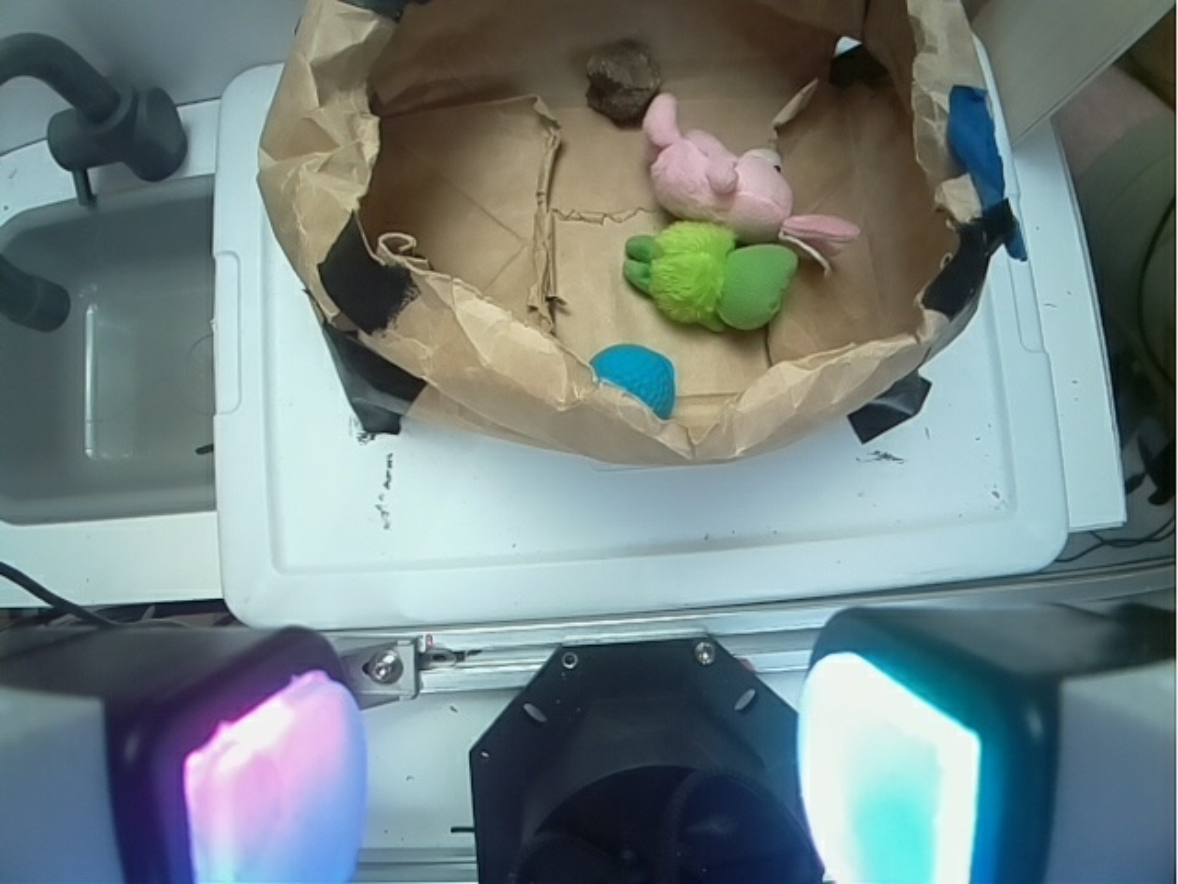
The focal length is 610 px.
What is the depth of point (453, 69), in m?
0.290
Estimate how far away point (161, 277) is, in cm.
37.6
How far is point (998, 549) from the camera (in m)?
0.276
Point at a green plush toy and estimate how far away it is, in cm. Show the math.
Pixel: (713, 284)
Edges: (626, 250), (780, 300)
Size in pixels = √((780 − 626)² + (300 − 250)²) = 162 px
Actual size ≈ 7.3 cm
Depth = focal length × actual size / size in pixels = 610 × 7.3 / 162 = 27.5 cm
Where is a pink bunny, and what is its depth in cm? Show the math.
Pixel: (705, 183)
Edges: (650, 143), (837, 246)
Size in pixels = √((837 − 650)² + (246 − 143)²) = 213 px
Actual size ≈ 9.2 cm
Depth = focal length × actual size / size in pixels = 610 × 9.2 / 213 = 26.3 cm
